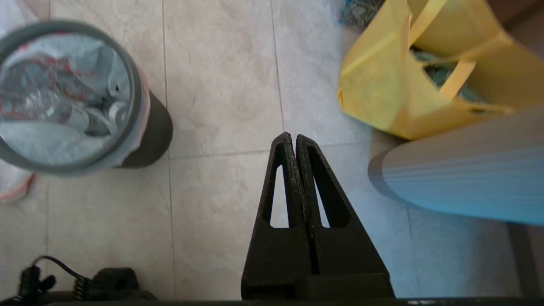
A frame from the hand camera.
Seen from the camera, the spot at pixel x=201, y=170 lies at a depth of 71.1 centimeters.
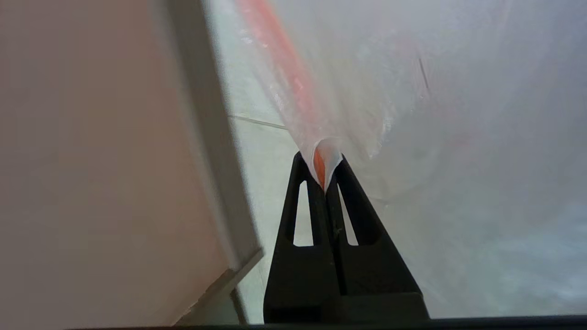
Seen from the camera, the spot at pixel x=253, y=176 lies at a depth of 32.4 centimeters.
